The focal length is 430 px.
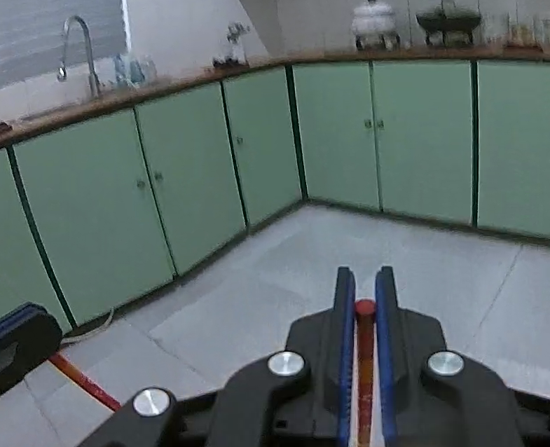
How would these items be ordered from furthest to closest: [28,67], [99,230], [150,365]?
[28,67] > [99,230] > [150,365]

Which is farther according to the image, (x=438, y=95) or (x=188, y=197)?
(x=188, y=197)

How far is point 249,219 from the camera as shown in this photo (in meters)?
2.049

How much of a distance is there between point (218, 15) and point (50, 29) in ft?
3.332

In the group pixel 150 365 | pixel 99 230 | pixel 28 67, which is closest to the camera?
pixel 150 365

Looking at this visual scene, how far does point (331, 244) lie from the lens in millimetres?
1902

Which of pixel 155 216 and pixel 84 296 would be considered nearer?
pixel 84 296

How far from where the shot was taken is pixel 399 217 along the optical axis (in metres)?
2.014

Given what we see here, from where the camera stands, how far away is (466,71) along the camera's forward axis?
4.723ft

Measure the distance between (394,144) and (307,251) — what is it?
0.608 metres

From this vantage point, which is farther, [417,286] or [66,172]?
[417,286]

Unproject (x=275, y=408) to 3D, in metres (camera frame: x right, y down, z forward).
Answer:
(-0.001, 0.033, 0.073)

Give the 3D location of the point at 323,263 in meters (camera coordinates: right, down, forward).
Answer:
(0.196, 0.166, 1.767)

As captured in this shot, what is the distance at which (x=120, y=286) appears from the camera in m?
1.588

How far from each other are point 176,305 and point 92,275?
352 mm

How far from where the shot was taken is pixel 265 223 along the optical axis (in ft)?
7.231

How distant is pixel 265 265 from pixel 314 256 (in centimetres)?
21.5

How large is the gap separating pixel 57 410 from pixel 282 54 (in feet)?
7.156

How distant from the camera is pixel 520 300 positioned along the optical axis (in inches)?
50.14

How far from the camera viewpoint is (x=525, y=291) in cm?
131.2

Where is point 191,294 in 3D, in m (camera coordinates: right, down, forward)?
(-0.343, 0.288, 1.711)

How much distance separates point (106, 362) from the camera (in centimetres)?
138.6

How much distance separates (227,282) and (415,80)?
3.715 ft
